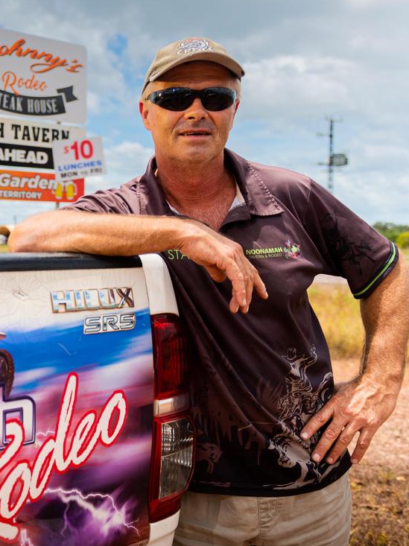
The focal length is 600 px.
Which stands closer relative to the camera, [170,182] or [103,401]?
[103,401]

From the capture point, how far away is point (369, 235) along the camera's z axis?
239 cm

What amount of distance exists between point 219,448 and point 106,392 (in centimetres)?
75

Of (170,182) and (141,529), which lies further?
(170,182)

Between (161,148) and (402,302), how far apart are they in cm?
112

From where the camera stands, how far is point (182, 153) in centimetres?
220

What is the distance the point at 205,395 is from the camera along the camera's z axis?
2.02 metres

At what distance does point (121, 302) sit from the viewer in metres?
1.50

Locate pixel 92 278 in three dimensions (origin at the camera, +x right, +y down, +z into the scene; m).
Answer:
(-0.28, 0.01, 1.50)

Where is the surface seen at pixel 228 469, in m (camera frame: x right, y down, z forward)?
(0.08, 0.67, 2.06)

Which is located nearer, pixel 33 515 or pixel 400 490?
pixel 33 515

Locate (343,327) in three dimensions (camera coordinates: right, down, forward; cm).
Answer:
(194, 76, 844)

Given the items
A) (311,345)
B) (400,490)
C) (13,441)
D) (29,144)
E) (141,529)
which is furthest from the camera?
(29,144)

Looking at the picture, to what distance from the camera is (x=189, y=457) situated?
1.79 m

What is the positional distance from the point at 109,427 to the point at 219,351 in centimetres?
61

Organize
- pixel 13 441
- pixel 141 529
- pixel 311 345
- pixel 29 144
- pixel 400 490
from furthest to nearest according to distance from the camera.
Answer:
pixel 29 144 > pixel 400 490 > pixel 311 345 > pixel 141 529 > pixel 13 441

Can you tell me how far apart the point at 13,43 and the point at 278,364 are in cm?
715

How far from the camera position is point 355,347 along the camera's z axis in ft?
25.8

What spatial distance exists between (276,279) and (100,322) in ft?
2.78

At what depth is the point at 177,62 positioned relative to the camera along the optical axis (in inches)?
84.5

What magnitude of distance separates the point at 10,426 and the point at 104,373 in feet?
0.80

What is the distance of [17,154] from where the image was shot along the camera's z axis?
308 inches

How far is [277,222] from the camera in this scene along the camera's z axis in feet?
7.21
